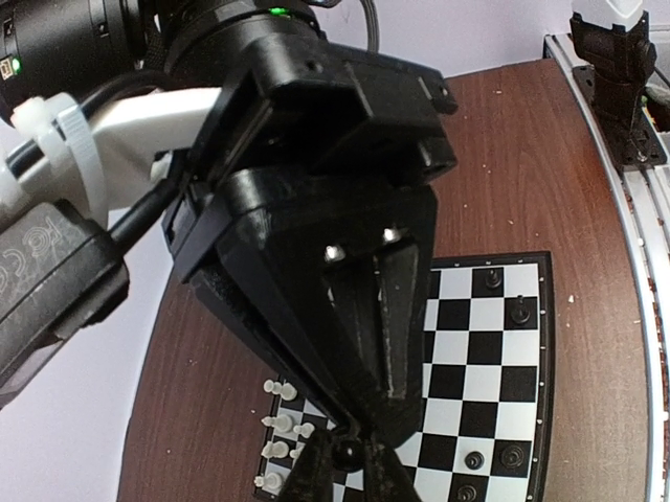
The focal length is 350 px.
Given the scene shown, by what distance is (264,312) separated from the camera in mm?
83

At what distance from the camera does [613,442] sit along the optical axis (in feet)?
0.67

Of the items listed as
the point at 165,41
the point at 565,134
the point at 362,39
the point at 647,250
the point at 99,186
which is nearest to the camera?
the point at 99,186

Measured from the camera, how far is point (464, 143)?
42.5cm

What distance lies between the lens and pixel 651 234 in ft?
0.84

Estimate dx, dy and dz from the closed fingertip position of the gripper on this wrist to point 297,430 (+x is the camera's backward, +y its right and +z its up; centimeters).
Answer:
(-21.9, -4.6, -11.0)

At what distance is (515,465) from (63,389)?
24.71 inches

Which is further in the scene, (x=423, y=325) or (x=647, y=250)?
(x=647, y=250)

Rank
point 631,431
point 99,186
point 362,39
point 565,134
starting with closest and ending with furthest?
point 99,186
point 631,431
point 565,134
point 362,39

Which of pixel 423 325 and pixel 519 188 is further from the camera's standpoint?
pixel 519 188

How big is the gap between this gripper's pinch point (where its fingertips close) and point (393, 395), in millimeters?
20

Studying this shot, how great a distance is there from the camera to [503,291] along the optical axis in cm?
30.2

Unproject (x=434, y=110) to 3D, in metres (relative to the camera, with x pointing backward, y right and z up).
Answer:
(-0.079, 0.022, 0.037)

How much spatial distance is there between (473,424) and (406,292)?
0.722 ft

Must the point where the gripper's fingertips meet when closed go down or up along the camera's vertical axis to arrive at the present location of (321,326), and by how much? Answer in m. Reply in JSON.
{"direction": "up", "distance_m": 0.038}

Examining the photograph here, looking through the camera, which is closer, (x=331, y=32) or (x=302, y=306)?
(x=302, y=306)

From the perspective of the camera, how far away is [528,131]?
386 mm

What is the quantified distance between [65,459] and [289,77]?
667 mm

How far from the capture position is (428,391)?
0.29 meters

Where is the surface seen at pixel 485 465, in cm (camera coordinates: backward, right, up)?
(-23.8, 11.4, -16.6)

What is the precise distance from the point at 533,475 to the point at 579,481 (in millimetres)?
45

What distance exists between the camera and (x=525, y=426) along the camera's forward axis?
0.782 feet

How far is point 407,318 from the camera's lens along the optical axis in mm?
103

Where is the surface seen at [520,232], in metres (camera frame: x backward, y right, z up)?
(-0.335, 0.183, 0.029)

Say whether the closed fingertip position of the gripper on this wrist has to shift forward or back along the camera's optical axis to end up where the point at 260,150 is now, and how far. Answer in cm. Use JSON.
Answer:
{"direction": "back", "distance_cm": 1.7}

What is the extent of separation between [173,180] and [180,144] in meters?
0.01

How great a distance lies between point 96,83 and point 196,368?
0.45m
